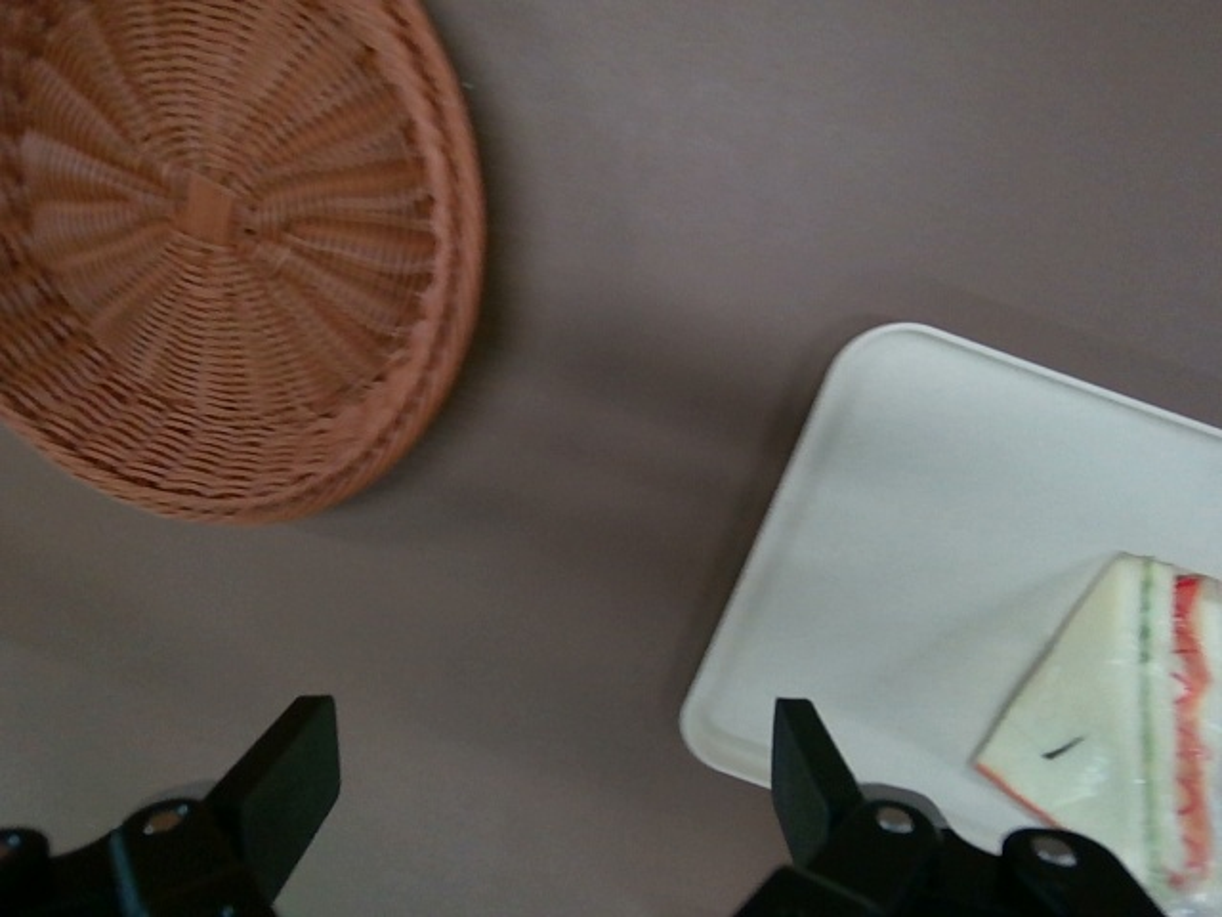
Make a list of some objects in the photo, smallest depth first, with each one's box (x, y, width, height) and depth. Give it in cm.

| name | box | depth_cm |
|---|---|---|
| white tray | [682, 325, 540, 525] | 36.1 |
| brown wicker basket | [0, 0, 483, 522] | 36.4 |
| wrapped sandwich | [976, 556, 246, 357] | 37.1 |

